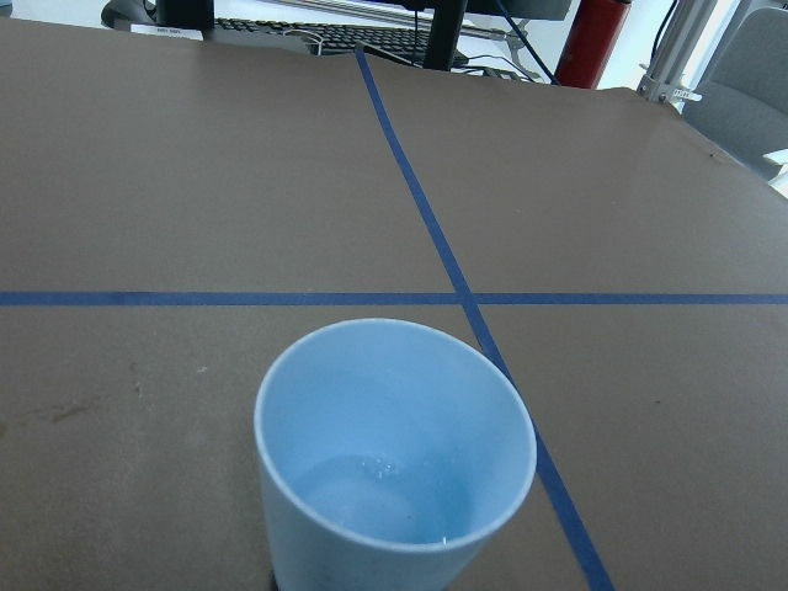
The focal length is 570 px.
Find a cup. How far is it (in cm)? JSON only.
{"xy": [395, 436], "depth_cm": 20.6}
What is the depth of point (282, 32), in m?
0.822
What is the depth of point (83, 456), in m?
0.215
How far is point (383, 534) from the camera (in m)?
0.204
